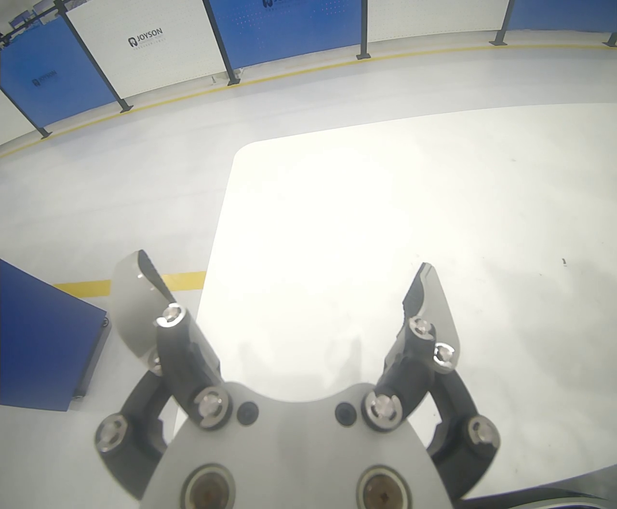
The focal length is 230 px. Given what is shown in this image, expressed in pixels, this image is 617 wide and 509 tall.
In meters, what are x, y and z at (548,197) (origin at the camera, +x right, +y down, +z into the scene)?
(0.380, -0.086, 0.324)

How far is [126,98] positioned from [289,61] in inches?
83.70

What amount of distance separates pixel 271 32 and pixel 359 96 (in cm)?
122.8

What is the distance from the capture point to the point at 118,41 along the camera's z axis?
2228 millimetres

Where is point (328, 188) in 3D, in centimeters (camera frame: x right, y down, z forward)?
(5.0, -11.7, 40.7)

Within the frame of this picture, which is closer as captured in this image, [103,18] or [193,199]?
[193,199]

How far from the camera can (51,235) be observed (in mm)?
1681

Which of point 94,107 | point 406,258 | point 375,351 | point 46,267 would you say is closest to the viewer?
point 375,351

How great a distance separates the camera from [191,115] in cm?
231.5

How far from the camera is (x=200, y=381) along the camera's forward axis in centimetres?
7.0

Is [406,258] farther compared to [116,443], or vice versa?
[406,258]

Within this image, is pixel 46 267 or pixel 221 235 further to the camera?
pixel 46 267

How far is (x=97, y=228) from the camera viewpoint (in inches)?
63.75

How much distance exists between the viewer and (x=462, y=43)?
226.4cm

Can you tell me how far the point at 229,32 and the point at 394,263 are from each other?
3.103 metres

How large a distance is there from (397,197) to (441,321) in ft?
1.074

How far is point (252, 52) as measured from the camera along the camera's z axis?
7.871ft

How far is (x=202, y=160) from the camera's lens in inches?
72.25

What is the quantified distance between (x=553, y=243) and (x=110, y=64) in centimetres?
394.7

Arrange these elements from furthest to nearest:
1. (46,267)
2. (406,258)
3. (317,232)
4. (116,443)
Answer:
(46,267)
(317,232)
(406,258)
(116,443)

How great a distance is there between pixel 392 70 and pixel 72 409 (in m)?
3.400

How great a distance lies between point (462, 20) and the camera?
6.812 feet

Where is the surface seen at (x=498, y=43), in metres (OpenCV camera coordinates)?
(2.130, -2.257, 2.178)
